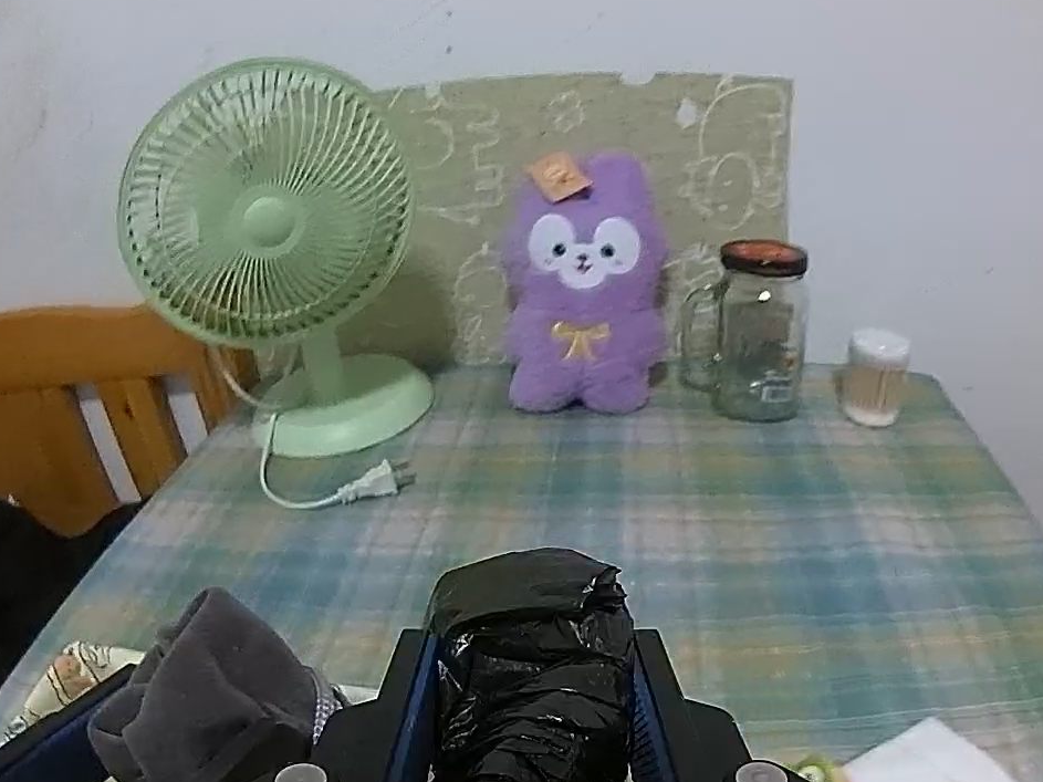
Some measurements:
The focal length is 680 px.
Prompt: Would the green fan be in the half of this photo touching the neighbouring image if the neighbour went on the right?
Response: no

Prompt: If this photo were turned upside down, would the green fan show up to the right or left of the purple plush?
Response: right

